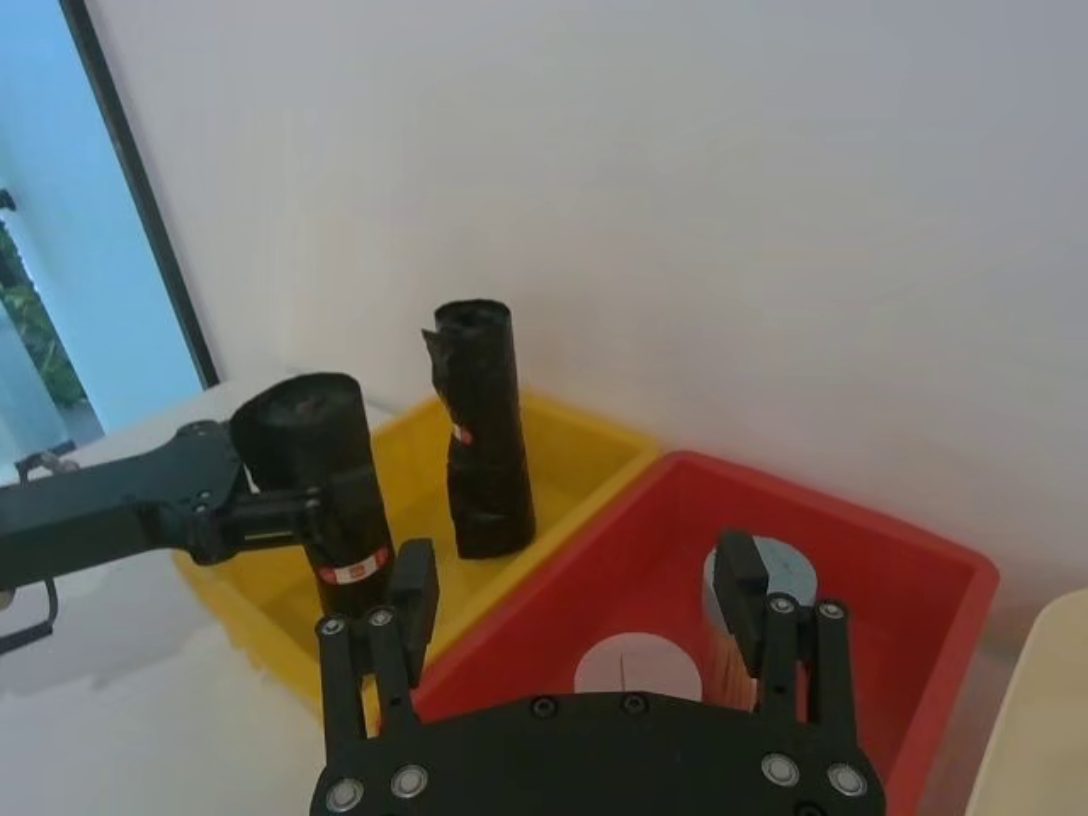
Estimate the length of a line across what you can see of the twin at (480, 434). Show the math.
Real span ≈ 16.1 cm
Opposite edges: (464, 302), (496, 558)
Span in the image = √((496 - 464)² + (558 - 302)²) = 258 px
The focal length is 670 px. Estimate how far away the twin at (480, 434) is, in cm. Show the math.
Distance from the camera = focal length · real span / span in the image = 670 · 16.1 / 258 = 41.8 cm
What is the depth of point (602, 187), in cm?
38.2
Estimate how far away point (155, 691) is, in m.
0.364
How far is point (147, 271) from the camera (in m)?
0.843
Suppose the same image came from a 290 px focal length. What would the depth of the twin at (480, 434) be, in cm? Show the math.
Distance from the camera = focal length · real span / span in the image = 290 · 16.1 / 258 = 18.1 cm
